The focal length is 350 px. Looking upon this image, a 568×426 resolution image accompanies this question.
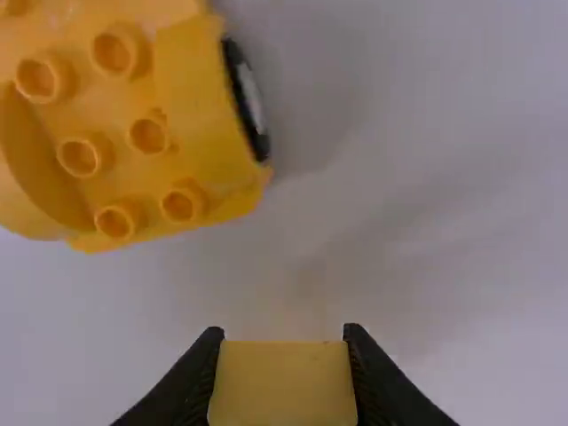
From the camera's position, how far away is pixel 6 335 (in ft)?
0.425

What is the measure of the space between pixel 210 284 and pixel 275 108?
6.2 cm

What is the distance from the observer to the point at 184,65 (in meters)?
0.065

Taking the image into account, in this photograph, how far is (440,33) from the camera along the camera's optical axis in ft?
0.277

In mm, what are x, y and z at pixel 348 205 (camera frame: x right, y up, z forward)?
(19, 4, 104)

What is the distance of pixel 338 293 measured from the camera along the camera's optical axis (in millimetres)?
118

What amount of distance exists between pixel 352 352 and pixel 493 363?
3.31 inches

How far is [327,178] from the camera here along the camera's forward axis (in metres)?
0.101

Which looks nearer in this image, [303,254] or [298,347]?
[298,347]

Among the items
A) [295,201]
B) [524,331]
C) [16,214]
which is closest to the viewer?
[16,214]

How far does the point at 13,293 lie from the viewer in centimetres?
12.1

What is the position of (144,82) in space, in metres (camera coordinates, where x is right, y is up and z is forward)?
(-0.029, 0.028, 0.071)

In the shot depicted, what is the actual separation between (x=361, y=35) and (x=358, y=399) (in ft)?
0.281

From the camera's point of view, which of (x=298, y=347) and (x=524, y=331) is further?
(x=524, y=331)

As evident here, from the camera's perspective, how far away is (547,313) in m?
0.121

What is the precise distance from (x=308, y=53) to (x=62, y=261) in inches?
3.99

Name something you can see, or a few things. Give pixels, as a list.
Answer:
- yellow block (284, 383)

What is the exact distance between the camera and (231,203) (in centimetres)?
8.4
